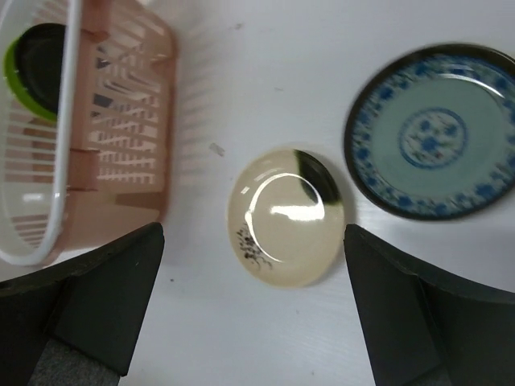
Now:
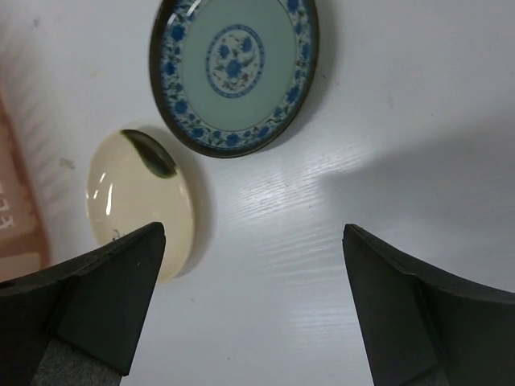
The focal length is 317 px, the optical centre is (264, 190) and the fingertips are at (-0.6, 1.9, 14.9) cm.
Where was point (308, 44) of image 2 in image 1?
out of view
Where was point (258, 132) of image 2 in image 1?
[434, 206]
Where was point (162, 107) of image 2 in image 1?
[347, 148]
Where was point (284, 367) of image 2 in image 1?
out of view
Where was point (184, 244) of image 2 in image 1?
[322, 261]
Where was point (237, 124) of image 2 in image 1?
[412, 189]
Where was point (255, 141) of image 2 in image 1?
[430, 213]
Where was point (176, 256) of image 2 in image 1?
[302, 269]
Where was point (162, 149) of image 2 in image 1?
[330, 180]
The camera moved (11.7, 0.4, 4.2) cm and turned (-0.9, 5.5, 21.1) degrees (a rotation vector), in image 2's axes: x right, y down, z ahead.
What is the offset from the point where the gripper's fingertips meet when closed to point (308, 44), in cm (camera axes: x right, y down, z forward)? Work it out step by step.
In image 1: out of view, so can't triangulate
Depth by eye ≈ 20.5 cm
Right of the camera ≈ 2.9 cm
Down from the camera ≈ -9.6 cm
From the fingertips = (right, down, depth) − fingertips = (2.9, -9.6, 20.5) − (-0.6, 1.9, 14.9) = (3.5, -11.5, 5.6) cm
Between the fingers? no
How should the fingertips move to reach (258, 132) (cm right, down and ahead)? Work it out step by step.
In image 1: (434, 206)
Lens distortion: small
Without the rotation = (434, 206) rotated by (0.9, -5.5, -21.1) degrees = (391, 146)
Disparity in x = 391 − 258 = 133 px
Pixels from centre = 391 − 264 = 127 px
Depth = (focal length × move right − pixels from centre × move ahead) ÷ disparity = (317 × 11.7 − 127 × 4.2) ÷ 133 = (3708.9 − 533.4) ÷ 133 = 3175.5 ÷ 133 = 23.9 cm
Right of the camera = (x − centre x) × depth ÷ focal length = (258 − 264) × 23.9 ÷ 317 = -0.5 cm
Down from the camera = (y − centre y) × depth ÷ focal length = (132 − 190) × 23.9 ÷ 317 = -4.4 cm
From the fingertips = (right, down, depth) − fingertips = (-0.5, -4.4, 23.9) − (-0.6, 1.9, 14.9) = (0.1, -6.3, 9.0) cm
Between the fingers? no
